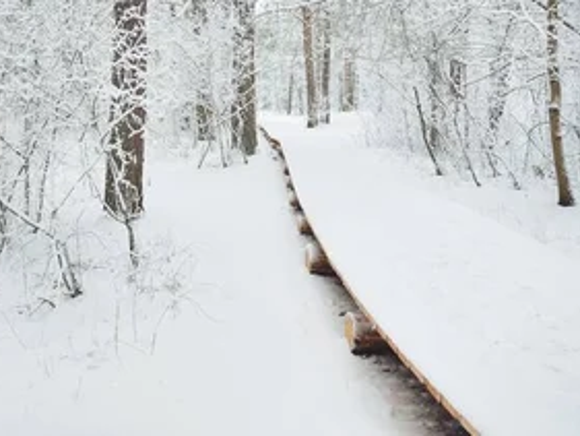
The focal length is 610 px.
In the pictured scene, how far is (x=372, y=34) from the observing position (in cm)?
1040

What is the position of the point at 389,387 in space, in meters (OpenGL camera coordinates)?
(0.60, -1.06, -3.89)

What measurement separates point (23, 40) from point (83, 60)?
52cm

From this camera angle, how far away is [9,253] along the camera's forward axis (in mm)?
6035

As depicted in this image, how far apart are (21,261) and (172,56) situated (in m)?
5.72

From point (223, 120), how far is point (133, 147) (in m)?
4.66

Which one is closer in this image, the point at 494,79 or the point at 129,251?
the point at 129,251

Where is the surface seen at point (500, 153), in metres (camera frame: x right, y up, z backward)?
(3.28, 1.01, -10.06)

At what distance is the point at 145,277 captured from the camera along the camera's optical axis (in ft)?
18.2

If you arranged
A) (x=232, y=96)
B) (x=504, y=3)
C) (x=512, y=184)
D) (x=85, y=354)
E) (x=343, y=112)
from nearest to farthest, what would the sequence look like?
(x=85, y=354) → (x=504, y=3) → (x=512, y=184) → (x=232, y=96) → (x=343, y=112)

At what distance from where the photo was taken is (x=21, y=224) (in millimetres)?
6169

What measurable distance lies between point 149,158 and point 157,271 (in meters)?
8.44

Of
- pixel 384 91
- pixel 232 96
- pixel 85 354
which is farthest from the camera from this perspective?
pixel 384 91

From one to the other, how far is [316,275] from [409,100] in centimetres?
630

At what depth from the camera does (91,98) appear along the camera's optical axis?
5.21 metres

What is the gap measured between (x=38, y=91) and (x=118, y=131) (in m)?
1.90

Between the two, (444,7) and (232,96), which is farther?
(232,96)

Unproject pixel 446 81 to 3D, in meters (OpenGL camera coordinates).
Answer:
(2.34, 2.07, -9.55)

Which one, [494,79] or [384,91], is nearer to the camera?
[494,79]

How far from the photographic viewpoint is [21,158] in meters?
5.15

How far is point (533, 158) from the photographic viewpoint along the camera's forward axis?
1044cm

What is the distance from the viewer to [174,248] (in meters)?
6.39

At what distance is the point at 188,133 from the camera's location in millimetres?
16619
